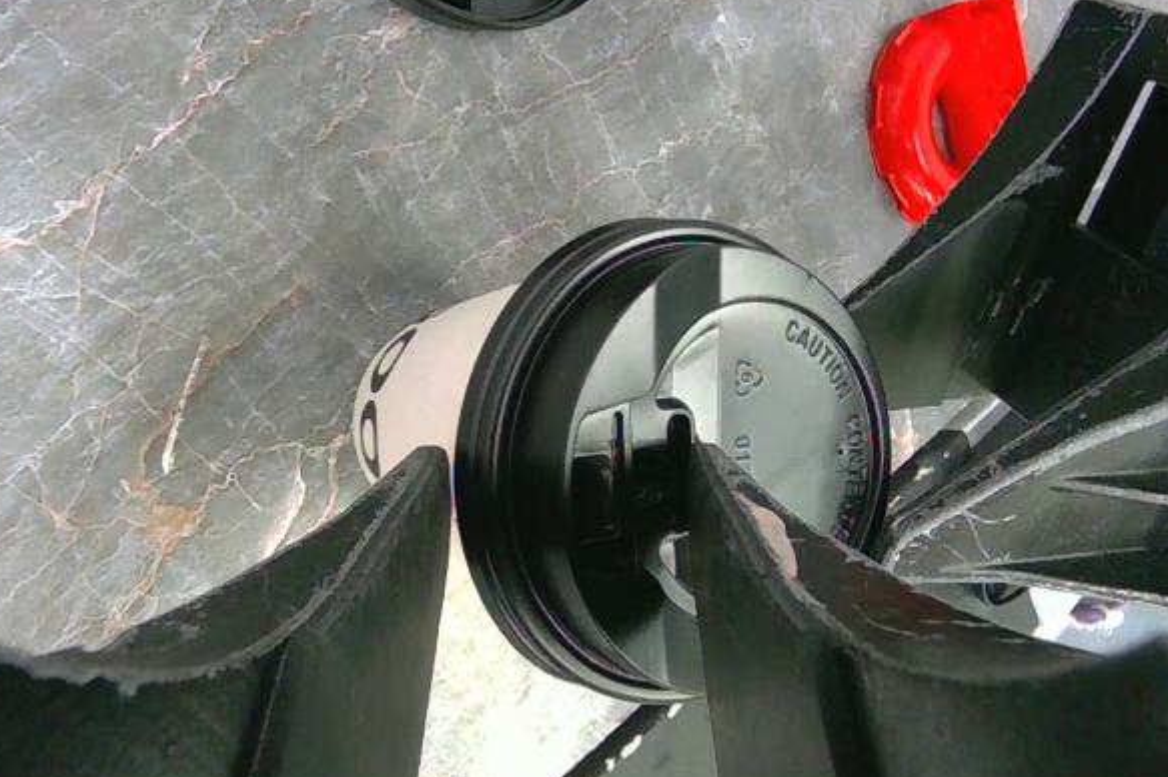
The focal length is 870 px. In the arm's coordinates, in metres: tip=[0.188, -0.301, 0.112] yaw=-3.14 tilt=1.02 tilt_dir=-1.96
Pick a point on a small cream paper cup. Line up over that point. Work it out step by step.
Small cream paper cup: pixel (425, 407)
Where the gripper would land: (565, 467)
Gap right in the image ≈ -0.011 m
Gap up in the image ≈ 0.010 m
Image right, in the arm's axes = (cos(yaw), sin(yaw)) = (cos(-3.14), sin(-3.14)) = (-1.000, -0.002)
Image up, in the arm's axes = (-sin(yaw), cos(yaw)) = (0.002, -1.000)
Move = gap right * image right + gap up * image up = -0.011 * (-1.000, -0.002) + 0.010 * (0.002, -1.000) = (0.011, -0.010) m
New position = tip + move = (0.188, -0.301) + (0.011, -0.010) = (0.199, -0.311) m
Length of the move = sqrt(0.011^2 + (-0.010)^2) = 0.015 m
Lined up before the move (within 0.02 m)? 0.015 < 0.02, so yes
